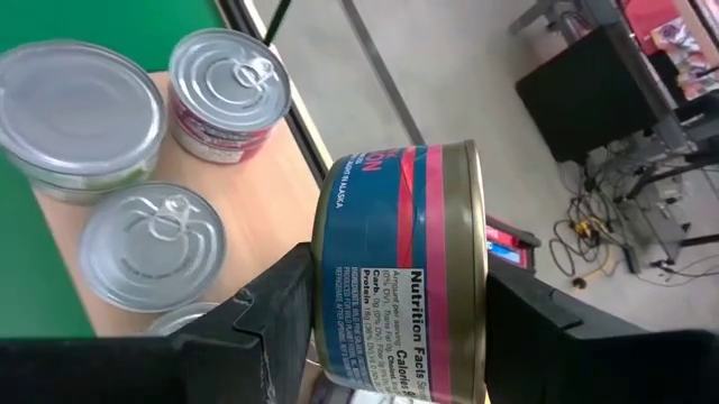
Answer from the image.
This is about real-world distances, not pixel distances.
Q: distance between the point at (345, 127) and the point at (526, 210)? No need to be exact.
Close to 1.1m.
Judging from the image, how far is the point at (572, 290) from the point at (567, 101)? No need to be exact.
1.1m or so.
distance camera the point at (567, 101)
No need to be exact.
2.1m.
